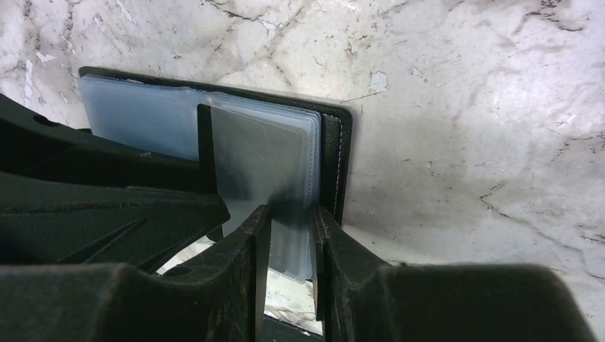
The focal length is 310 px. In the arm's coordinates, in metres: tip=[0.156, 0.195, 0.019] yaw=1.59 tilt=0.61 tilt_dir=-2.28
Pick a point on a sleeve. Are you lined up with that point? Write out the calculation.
Sleeve: at (250, 157)
Where the gripper would land, going straight down: (290, 211)
Error right in the picture ~ -0.021 m
Error up in the picture ~ 0.025 m
Picture right, in the arm's axes = (cos(yaw), sin(yaw)) = (cos(1.59), sin(1.59)) = (-0.019, 1.000)
Picture up, in the arm's axes = (-sin(yaw), cos(yaw)) = (-1.000, -0.019)
Move = error right * picture right + error up * picture up = -0.021 * (-0.019, 1.000) + 0.025 * (-1.000, -0.019) = (-0.025, -0.021) m
Target = tip + move = (0.156, 0.195) + (-0.025, -0.021) = (0.131, 0.174) m
Distance to move = sqrt((-0.025)**2 + (-0.021)**2) = 0.033 m
Lined up (within 0.02 m)? 0.033 >= 0.02, so no
